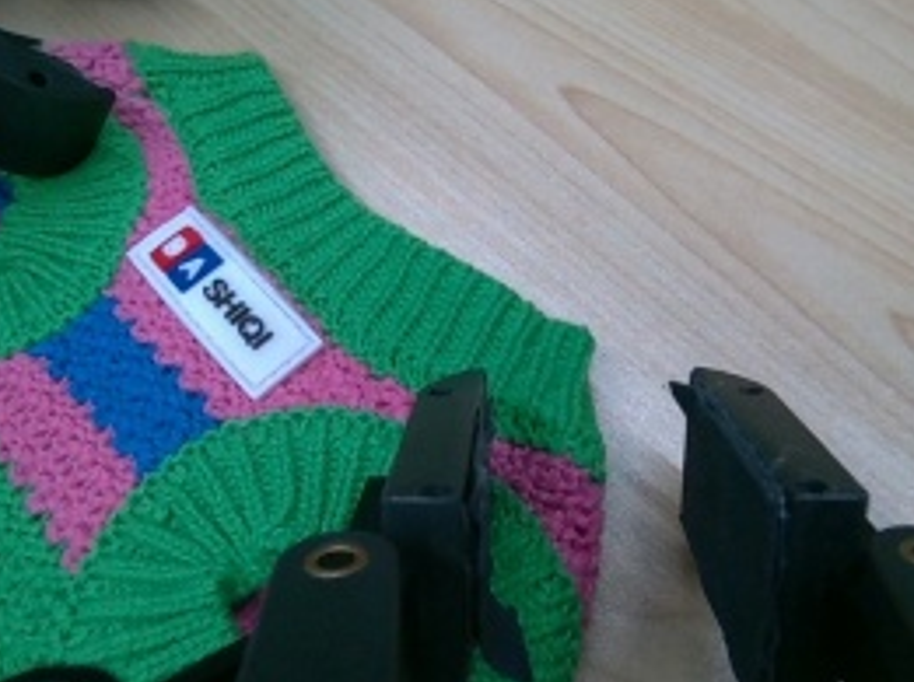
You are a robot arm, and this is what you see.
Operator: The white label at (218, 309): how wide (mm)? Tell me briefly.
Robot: The width across the white label at (218, 309) works out to 15 millimetres.
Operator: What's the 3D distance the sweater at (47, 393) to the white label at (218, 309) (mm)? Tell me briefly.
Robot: The straight-line distance between the sweater at (47, 393) and the white label at (218, 309) is 30 millimetres.
